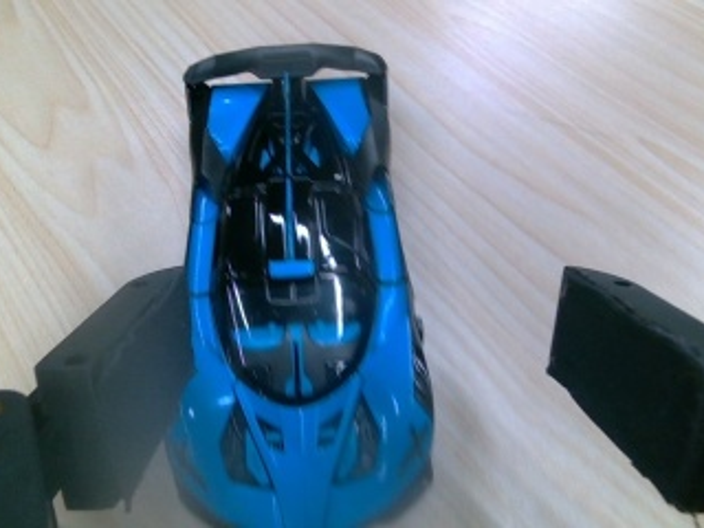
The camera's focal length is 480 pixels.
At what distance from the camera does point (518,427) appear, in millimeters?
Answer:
137
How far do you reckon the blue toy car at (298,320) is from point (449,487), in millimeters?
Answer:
62
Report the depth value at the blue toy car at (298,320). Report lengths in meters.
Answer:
0.119
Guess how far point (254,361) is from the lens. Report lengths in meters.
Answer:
0.116
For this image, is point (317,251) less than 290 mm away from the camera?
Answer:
yes
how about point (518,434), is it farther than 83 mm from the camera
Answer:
yes
